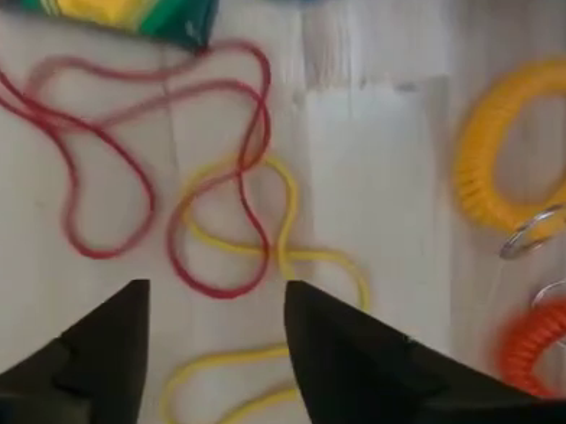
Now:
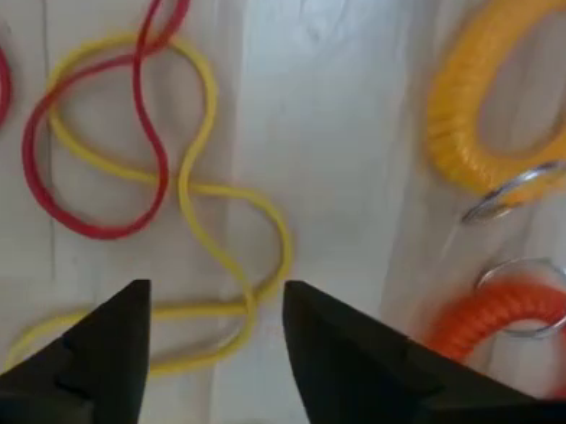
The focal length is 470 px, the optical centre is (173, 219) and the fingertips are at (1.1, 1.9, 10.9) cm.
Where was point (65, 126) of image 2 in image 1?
[194, 223]
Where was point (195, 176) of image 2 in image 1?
[289, 247]
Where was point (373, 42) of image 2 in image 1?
[404, 135]
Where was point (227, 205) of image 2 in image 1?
[315, 266]
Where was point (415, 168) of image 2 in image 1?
[454, 221]
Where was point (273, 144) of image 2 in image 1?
[343, 218]
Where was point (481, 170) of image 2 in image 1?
[505, 217]
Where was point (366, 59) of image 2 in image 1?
[401, 148]
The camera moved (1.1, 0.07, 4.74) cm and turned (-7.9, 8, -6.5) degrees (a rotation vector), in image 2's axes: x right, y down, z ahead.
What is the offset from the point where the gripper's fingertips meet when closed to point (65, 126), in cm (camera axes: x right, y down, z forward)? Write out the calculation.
In image 1: (194, 223)
Lens distortion: small
With the camera's turn undone = (194, 223) rotated by (7.9, -8, 6.5) degrees = (131, 156)
Parallax in x = 131 - 65 = 66 px
Pixels from centre = 131 - 173 = -42 px
Depth = (focal length * move right - pixels from centre * move ahead) / parallax = (470 * 1.1 - (-42) * 4.74) / 66 = (517 - (-199.08)) / 66 = 716.08 / 66 = 10.8 cm
Right of the camera = (x - centre x) * depth / focal length = (65 - 173) * 10.8 / 470 = -2.5 cm
Down from the camera = (y - centre y) * depth / focal length = (126 - 219) * 10.8 / 470 = -2.1 cm
Offset = (right, down, depth) - fingertips = (-2.5, -2.1, 10.8) - (1.1, 1.9, 10.9) = (-3.6, -4.0, -0.1) cm
Between the fingers? no
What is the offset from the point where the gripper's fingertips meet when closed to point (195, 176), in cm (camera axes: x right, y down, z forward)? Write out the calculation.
In image 1: (289, 247)
Lens distortion: small
With the camera's turn undone = (289, 247) rotated by (7.9, -8, 6.5) degrees = (221, 191)
Parallax in x = 221 - 195 = 26 px
Pixels from centre = 221 - 173 = 48 px
Depth = (focal length * move right - pixels from centre * move ahead) / parallax = (470 * 1.1 - 48 * 4.74) / 26 = (517 - 227.52) / 26 = 289.48 / 26 = 11.1 cm
Right of the camera = (x - centre x) * depth / focal length = (195 - 173) * 11.1 / 470 = 0.5 cm
Down from the camera = (y - centre y) * depth / focal length = (176 - 219) * 11.1 / 470 = -1.0 cm
Offset = (right, down, depth) - fingertips = (0.5, -1.0, 11.1) - (1.1, 1.9, 10.9) = (-0.6, -2.9, 0.2) cm
Between the fingers? no
